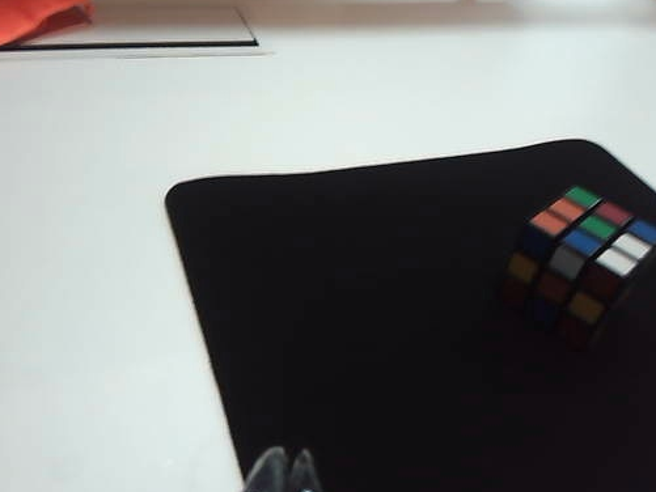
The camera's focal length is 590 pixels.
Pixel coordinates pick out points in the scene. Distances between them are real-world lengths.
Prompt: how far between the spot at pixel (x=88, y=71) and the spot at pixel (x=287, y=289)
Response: Roughly 292 millimeters in a straight line.

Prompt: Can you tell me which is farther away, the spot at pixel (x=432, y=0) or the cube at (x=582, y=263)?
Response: The spot at pixel (x=432, y=0) is the more distant one.

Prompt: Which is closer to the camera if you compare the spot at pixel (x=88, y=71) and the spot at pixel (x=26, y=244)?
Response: That would be the spot at pixel (x=26, y=244).

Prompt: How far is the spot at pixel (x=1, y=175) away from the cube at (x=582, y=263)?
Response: Roughly 351 millimeters.

